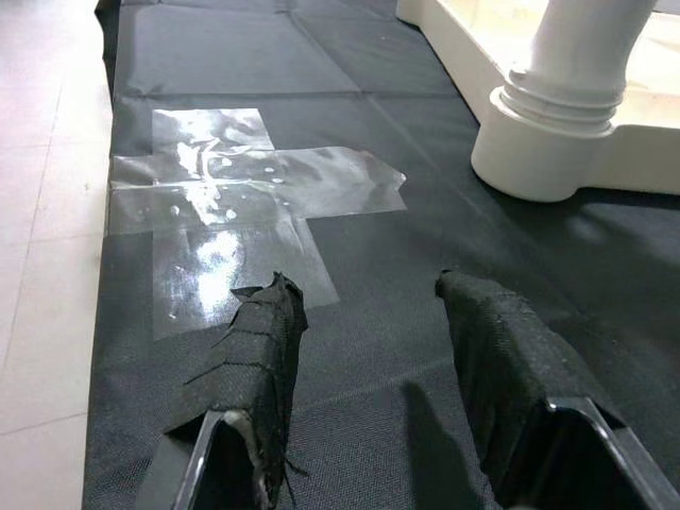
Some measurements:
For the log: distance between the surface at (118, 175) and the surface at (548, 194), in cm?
Roughly 19 cm in a straight line.
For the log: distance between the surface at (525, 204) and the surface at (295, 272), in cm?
Roughly 11 cm in a straight line.
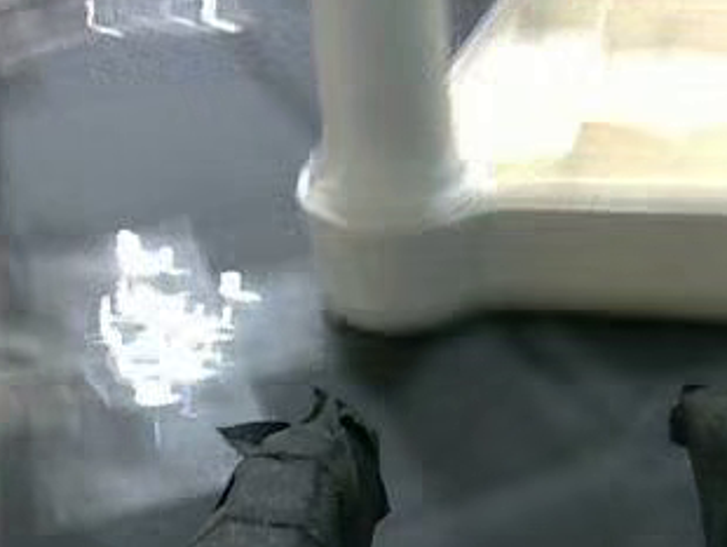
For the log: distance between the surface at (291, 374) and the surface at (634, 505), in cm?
Roughly 10 cm in a straight line.
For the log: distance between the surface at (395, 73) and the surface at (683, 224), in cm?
Roughly 9 cm in a straight line.
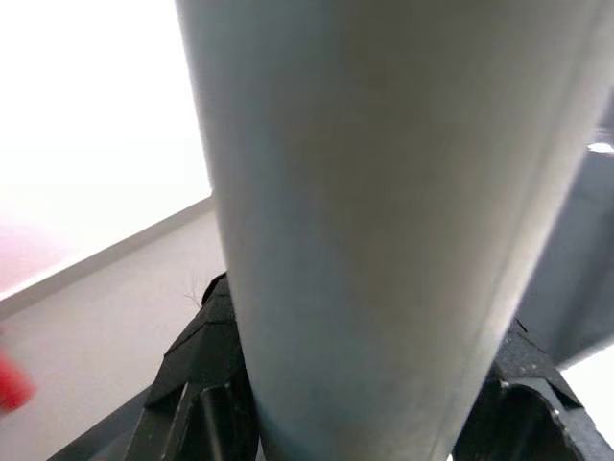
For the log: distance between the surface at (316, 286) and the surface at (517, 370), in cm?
Roughly 4 cm in a straight line.
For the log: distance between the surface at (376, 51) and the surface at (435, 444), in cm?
Roughly 6 cm in a straight line.
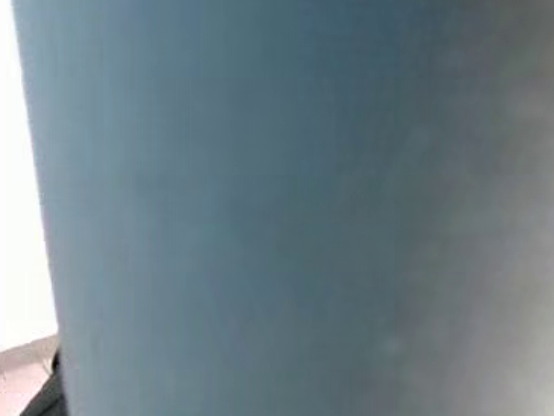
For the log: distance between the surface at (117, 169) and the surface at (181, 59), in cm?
Roughly 1 cm in a straight line.
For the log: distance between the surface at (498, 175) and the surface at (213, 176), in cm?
Roughly 2 cm in a straight line.
